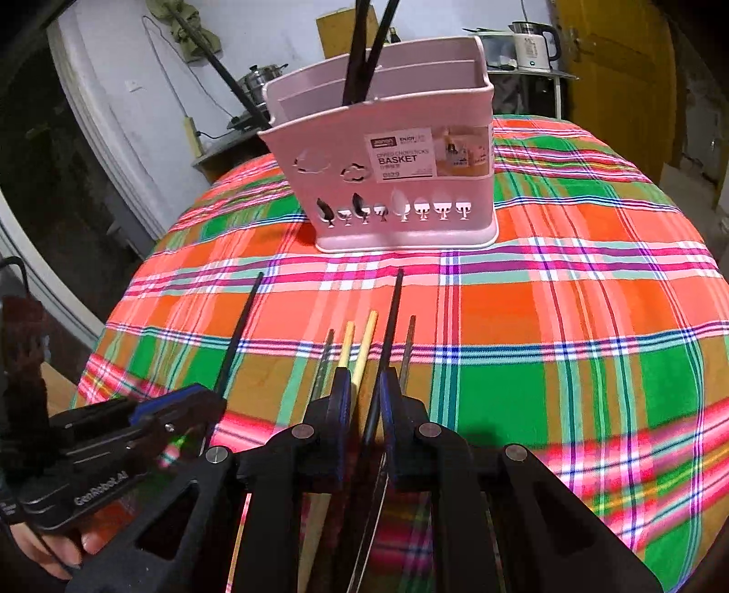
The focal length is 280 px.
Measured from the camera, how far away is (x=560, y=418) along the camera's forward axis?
0.324 ft

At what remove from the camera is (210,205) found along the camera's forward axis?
0.397m

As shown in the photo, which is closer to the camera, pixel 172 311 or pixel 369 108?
pixel 369 108

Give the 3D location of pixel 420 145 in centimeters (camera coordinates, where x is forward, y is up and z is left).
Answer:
(13.5, 8.9, -3.2)

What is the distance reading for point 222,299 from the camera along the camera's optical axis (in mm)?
222

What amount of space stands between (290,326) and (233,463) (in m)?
0.125

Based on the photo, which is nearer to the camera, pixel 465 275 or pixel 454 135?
pixel 454 135

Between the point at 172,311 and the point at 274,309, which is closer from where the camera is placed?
the point at 274,309

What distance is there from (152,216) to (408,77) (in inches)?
53.93

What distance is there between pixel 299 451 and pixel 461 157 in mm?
158

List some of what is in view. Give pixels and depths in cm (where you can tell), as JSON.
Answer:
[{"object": "pink utensil basket", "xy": [391, 181], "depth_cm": 16.1}, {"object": "kettle", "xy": [530, 45]}, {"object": "yellow door", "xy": [613, 82]}]

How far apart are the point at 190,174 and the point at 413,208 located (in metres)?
1.417

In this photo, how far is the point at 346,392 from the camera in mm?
99

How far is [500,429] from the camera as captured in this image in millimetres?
107

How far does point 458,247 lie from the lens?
18.3cm

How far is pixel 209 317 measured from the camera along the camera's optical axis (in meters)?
0.214

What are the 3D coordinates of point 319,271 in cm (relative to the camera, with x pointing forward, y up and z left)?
(20.7, 2.6, 3.2)

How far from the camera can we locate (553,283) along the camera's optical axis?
0.141m
